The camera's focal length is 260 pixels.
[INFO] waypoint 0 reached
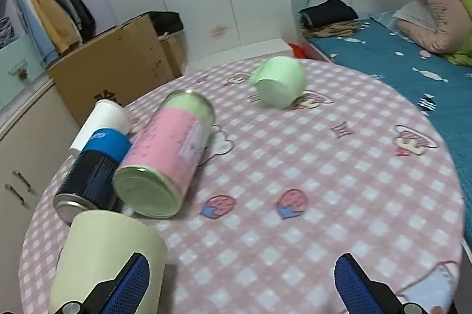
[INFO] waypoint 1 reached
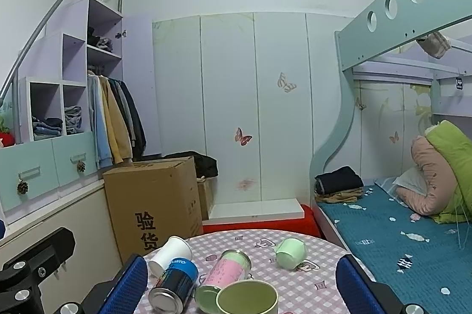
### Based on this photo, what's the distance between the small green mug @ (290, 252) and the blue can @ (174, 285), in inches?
10 in

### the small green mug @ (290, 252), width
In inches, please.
3 in

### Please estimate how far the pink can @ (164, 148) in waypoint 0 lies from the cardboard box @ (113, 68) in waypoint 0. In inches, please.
37 in

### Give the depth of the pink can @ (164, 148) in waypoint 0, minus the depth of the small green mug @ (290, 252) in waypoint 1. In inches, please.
-12 in

